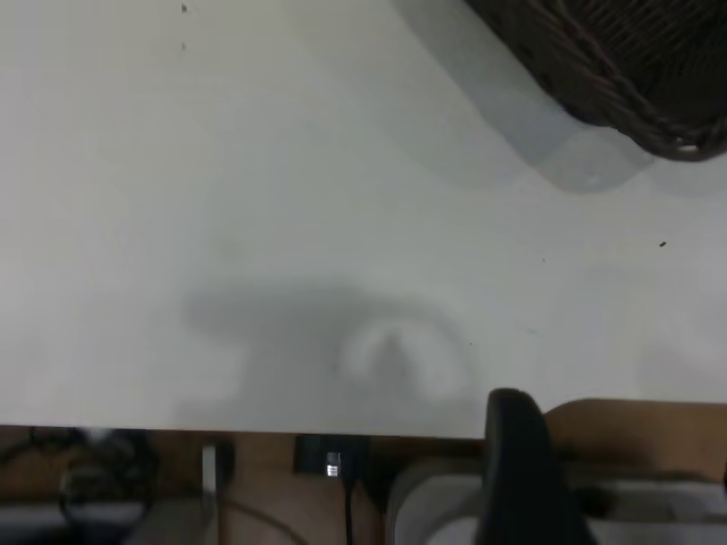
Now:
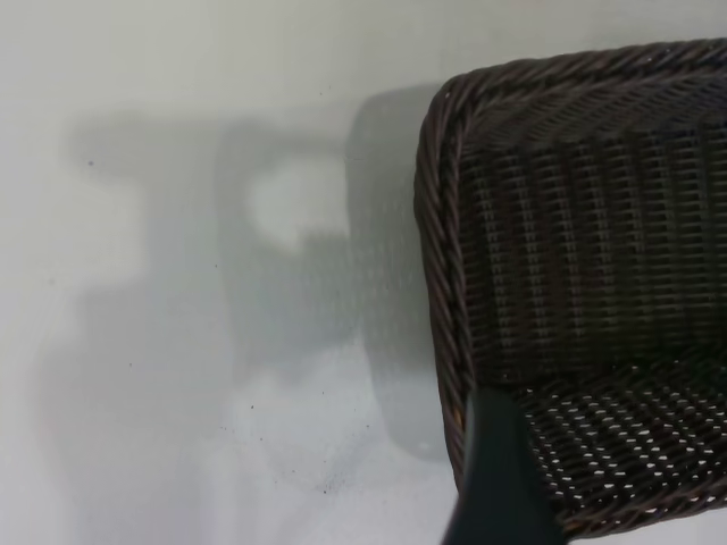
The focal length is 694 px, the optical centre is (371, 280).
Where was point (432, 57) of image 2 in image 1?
out of view
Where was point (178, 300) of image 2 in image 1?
out of view
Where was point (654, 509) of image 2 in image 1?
out of view
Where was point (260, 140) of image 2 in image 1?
out of view
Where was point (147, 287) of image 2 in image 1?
out of view
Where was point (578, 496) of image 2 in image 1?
out of view
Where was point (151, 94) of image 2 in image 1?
out of view
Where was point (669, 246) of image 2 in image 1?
out of view
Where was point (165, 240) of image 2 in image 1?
out of view
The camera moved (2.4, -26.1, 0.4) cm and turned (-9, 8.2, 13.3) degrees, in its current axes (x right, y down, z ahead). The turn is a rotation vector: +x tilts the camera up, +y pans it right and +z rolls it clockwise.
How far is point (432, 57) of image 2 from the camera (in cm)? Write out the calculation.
Match in image 1: out of view, so can't triangulate
Estimated depth: about 36.1 cm
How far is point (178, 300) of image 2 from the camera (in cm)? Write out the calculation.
Match in image 1: out of view, so can't triangulate
Estimated depth: about 34.5 cm
